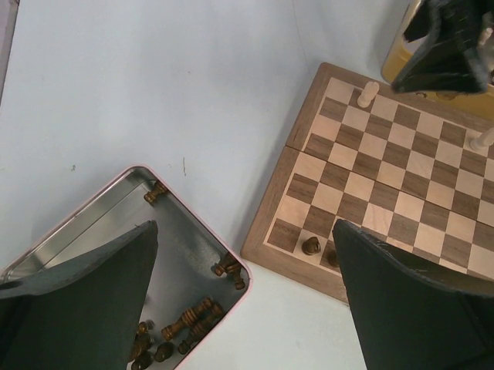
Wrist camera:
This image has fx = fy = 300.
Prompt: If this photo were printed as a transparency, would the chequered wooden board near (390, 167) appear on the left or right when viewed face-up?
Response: right

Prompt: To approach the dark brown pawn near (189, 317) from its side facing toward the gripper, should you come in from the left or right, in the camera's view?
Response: right

